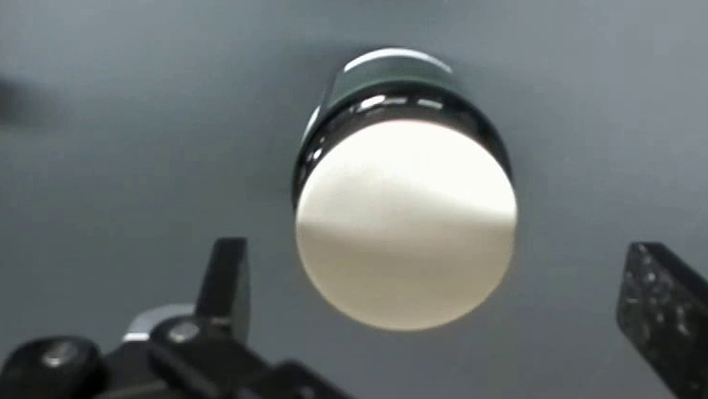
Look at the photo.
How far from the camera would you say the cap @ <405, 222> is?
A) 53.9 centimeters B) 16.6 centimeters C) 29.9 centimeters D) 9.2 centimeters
B
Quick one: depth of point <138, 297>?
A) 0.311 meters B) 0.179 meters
A
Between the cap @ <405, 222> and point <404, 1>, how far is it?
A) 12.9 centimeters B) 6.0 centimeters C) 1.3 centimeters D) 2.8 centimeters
A
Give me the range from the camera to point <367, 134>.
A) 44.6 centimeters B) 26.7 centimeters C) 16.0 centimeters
C
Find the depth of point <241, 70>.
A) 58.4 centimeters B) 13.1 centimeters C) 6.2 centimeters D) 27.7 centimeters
D
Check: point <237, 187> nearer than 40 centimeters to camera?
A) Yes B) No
A
